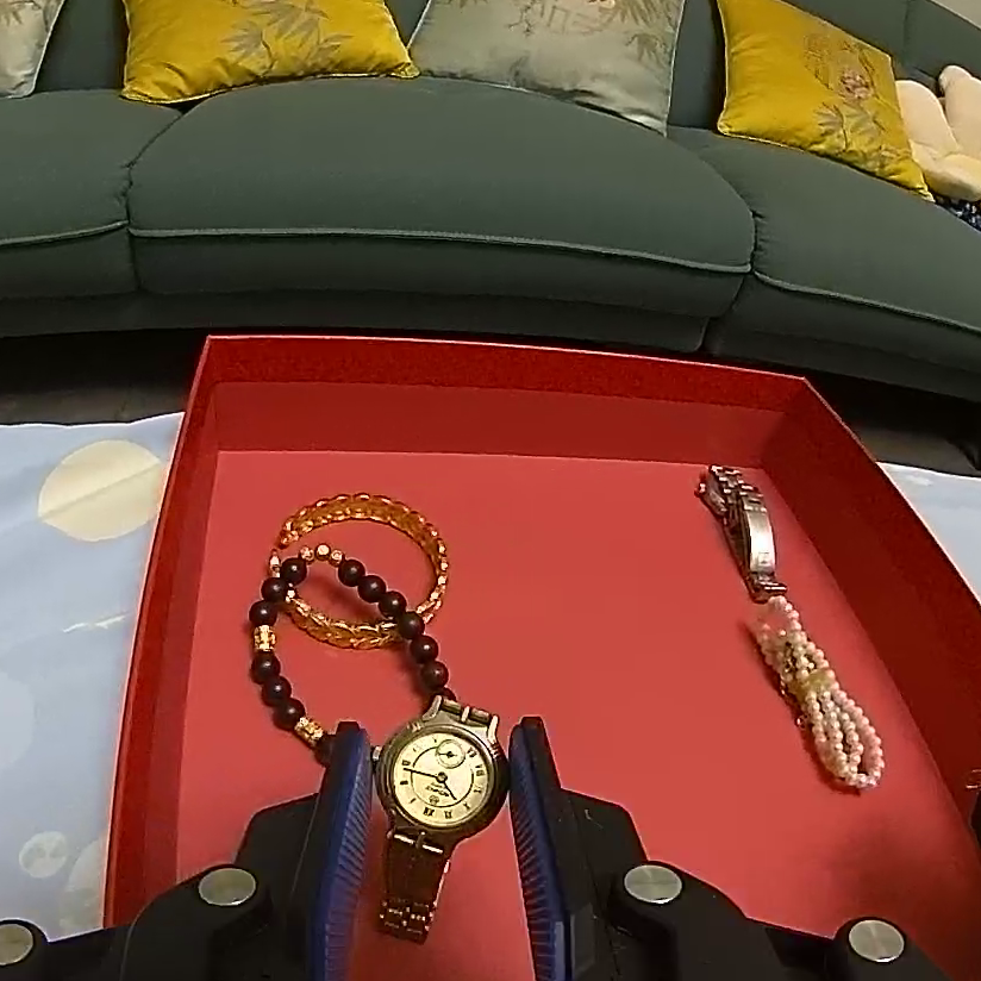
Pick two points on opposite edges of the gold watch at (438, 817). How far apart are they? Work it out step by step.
Physical size ≈ 1.7 cm
Edge pixels: (390, 818), (495, 816)
Size in the image = sqrt((495 - 390)^2 + (818 - 816)^2) = 105 px
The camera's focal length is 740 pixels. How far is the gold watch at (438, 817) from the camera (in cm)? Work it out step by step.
Depth = focal length * physical size / size in the image = 740 * 1.7 / 105 = 12.0 cm
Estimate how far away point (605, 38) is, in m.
0.89
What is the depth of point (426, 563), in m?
0.24
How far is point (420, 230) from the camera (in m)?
0.69
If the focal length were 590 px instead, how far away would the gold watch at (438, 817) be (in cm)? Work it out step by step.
Depth = focal length * physical size / size in the image = 590 * 1.7 / 105 = 9.6 cm
